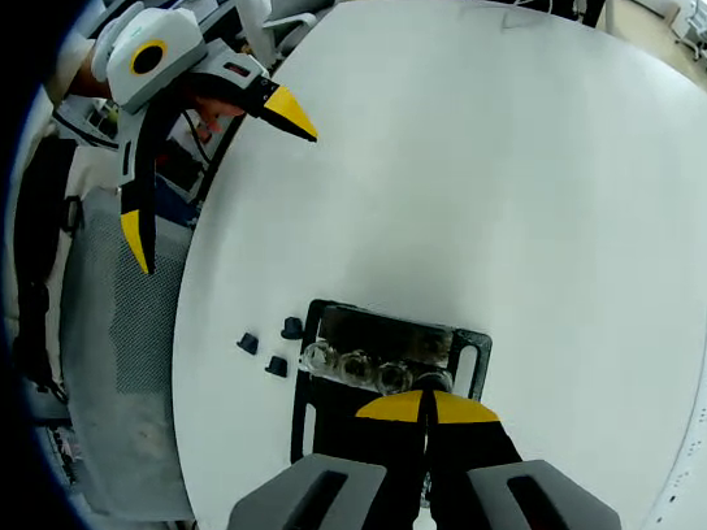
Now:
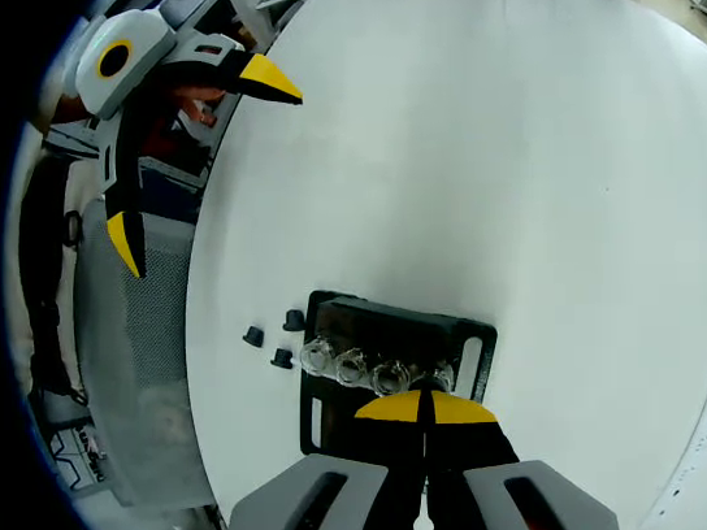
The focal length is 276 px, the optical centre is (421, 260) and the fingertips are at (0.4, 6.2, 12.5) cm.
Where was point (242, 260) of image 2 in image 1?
[239, 269]
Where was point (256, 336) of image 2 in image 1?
[251, 343]
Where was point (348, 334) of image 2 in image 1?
[350, 337]
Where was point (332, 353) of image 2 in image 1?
[335, 355]
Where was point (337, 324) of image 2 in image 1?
[341, 326]
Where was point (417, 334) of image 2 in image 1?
[419, 335]
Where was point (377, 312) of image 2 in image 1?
[380, 316]
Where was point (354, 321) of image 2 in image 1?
[357, 323]
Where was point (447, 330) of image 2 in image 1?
[447, 331]
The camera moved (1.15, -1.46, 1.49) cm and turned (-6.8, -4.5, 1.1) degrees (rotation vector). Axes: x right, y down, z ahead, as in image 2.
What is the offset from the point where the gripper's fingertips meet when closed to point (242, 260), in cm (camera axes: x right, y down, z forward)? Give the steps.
Same point in image 1: (239, 269)
Lens distortion: significant, but it mostly cancels in the depth
Without the rotation = (239, 269) rotated by (6.8, 4.5, -1.1) degrees = (268, 240)
Disparity in x = 268 − 242 = 26 px
Pixels from centre = 268 − 421 = -153 px
Depth = (focal length × move right − pixels from centre × move ahead) ÷ disparity = (276 × 1.15 − (-153) × 1.49) ÷ 26 = (317.4 − (-227.97)) ÷ 26 = 545.37 ÷ 26 = 21.0 cm
Right of the camera ≈ -16.1 cm
Down from the camera ≈ 0.0 cm
Offset = (right, down, depth) − fingertips = (-16.1, 0.0, 21.0) − (0.4, 6.2, 12.5) = (-16.5, -6.2, 8.5) cm
Between the fingers? no
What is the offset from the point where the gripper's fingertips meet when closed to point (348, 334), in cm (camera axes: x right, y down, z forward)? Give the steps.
Same point in image 1: (350, 337)
Lens distortion: small
Without the rotation = (350, 337) rotated by (6.8, 4.5, -1.1) degrees = (375, 303)
Disparity in y = 303 − 334 = -31 px
Pixels from centre = 303 − 260 = 43 px
Depth = (focal length × move down − pixels from centre × move ahead) ÷ disparity = (276 × (-1.46) − 43 × 1.49) ÷ (-31) = (-402.96 − 64.07) ÷ (-31) = -467.03 ÷ (-31) = 15.1 cm
Right of the camera ≈ -4.2 cm
Down from the camera ≈ 4.3 cm
Offset = (right, down, depth) − fingertips = (-4.2, 4.3, 15.1) − (0.4, 6.2, 12.5) = (-4.6, -1.9, 2.6) cm
Between the fingers? no
